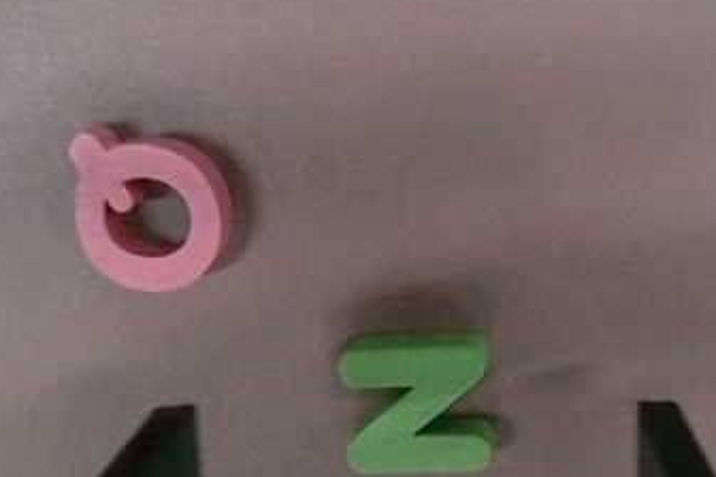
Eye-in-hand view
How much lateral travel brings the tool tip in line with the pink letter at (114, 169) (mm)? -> 64mm to the left
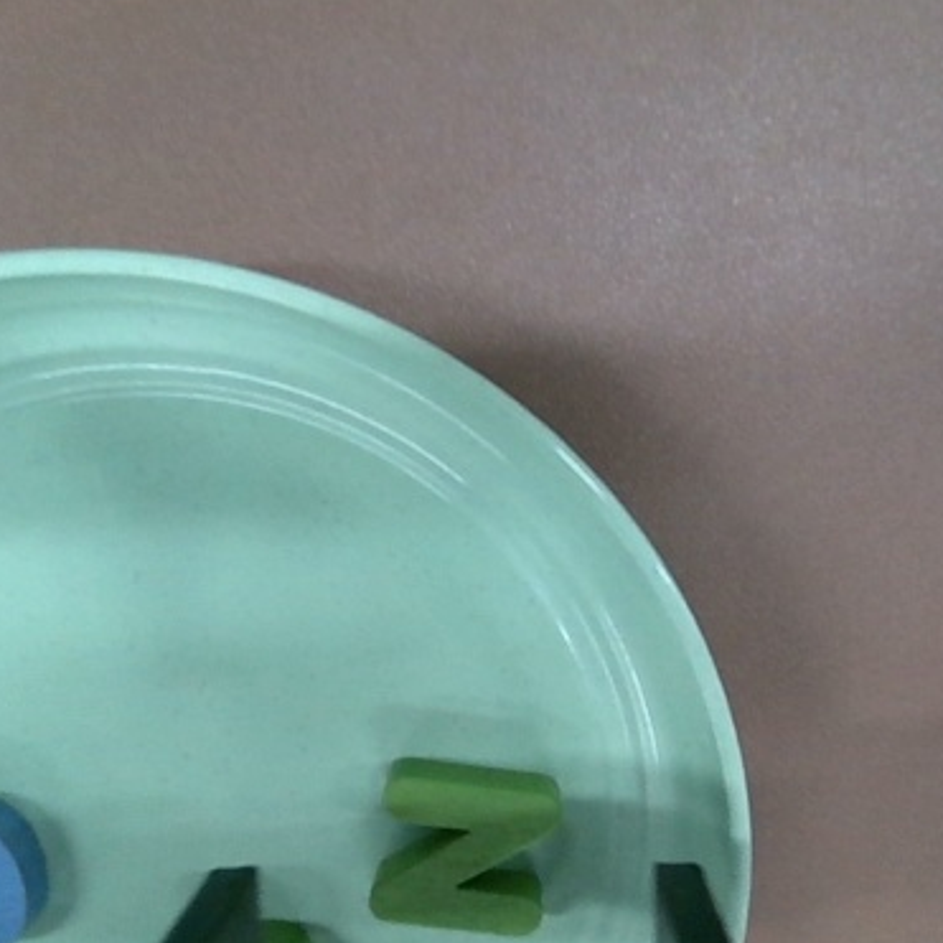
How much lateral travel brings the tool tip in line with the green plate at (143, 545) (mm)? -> 53mm to the left
